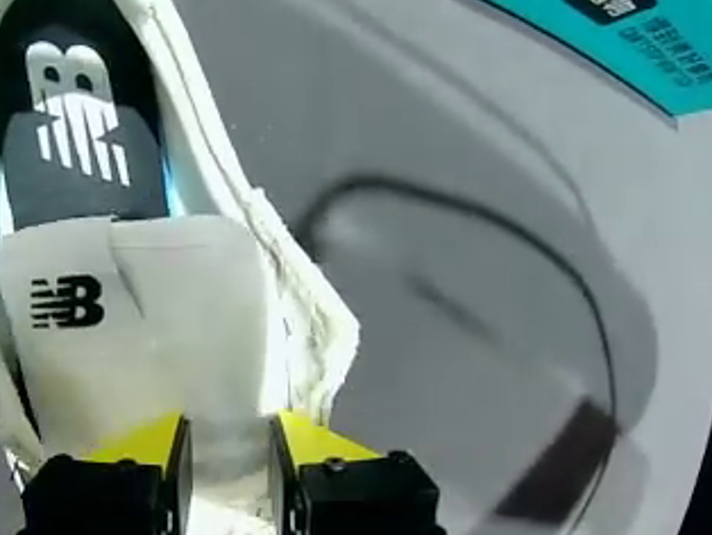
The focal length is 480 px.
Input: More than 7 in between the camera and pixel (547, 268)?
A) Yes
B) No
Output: A)
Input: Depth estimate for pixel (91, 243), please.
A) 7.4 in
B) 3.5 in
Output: B)
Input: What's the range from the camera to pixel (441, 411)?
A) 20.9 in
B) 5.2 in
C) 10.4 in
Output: C)
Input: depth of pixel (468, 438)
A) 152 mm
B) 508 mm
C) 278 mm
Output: C)
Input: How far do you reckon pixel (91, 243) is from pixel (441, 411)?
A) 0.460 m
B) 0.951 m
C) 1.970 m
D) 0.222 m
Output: D)
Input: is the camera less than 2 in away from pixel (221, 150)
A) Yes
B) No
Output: B)
